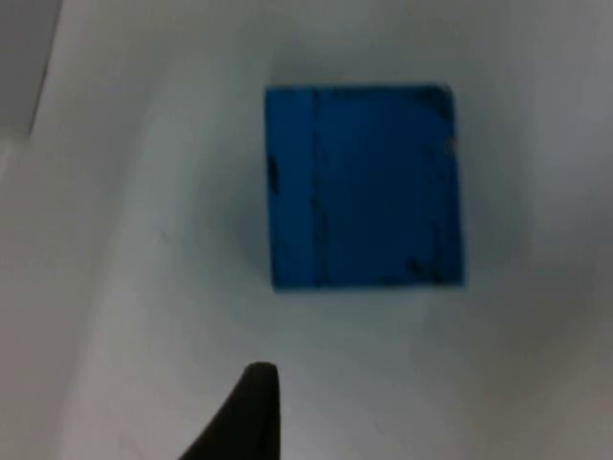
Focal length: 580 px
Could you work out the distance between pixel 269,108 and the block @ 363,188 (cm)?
3.3 centimeters.
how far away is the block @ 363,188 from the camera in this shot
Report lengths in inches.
6.2 inches.
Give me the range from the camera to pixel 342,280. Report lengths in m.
0.156 meters.
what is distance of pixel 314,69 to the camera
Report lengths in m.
0.201 meters.
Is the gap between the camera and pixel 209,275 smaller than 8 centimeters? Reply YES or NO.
NO.
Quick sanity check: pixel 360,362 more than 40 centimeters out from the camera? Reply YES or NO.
NO.
